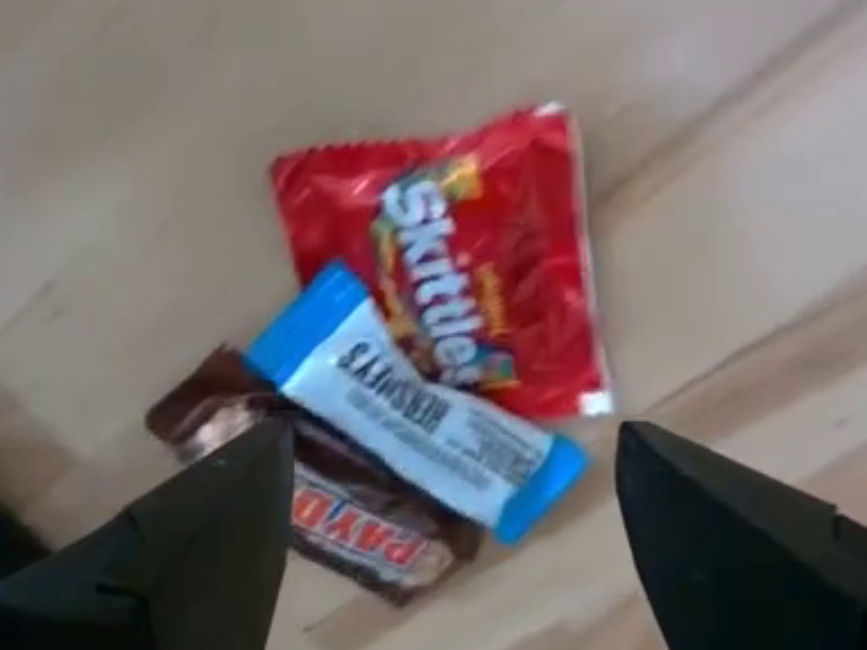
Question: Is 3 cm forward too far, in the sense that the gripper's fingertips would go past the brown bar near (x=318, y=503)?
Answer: no

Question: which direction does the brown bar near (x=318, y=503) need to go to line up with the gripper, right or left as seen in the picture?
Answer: right

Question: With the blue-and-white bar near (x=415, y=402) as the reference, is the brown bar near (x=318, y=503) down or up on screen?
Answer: down

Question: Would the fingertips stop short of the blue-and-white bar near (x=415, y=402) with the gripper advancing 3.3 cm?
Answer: yes

